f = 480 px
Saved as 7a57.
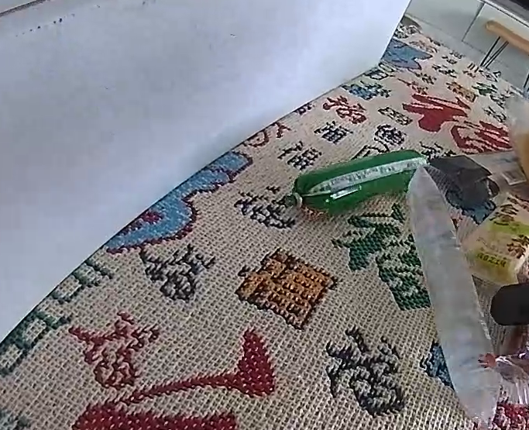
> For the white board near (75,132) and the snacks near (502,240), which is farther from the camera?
snacks
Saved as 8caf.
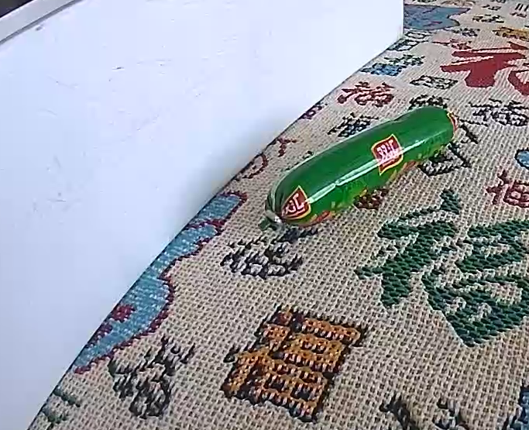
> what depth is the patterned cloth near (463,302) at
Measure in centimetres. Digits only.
14.2
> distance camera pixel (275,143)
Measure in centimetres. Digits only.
24.5
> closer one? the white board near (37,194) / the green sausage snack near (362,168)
white board
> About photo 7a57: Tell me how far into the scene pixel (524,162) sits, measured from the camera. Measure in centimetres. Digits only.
31.6
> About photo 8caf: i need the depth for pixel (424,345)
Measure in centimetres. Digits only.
13.2
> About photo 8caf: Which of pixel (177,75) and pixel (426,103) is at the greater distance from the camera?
pixel (426,103)
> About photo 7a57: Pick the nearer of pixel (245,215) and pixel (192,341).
pixel (192,341)
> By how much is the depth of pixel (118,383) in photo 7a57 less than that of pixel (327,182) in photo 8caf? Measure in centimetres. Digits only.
2.3
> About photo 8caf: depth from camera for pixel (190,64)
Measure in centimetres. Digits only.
18.1
